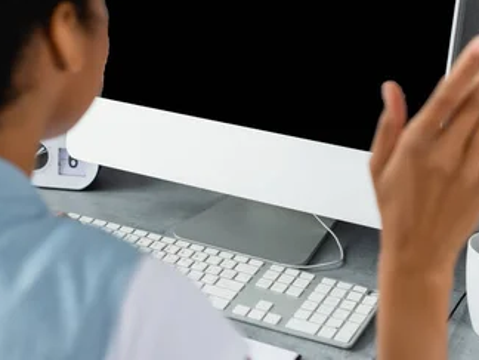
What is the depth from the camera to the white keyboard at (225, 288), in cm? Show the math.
Opposite edges: (68, 215), (377, 296)
Actual size parallel to the image plane ≈ 35.1 cm
Size in pixels = sqrt((377 - 68)^2 + (296 - 215)^2) = 319 px
Focal length ≈ 1070 px
Distance from the camera = focal length * actual size / size in pixels = 1070 * 35.1 / 319 = 117.7 cm
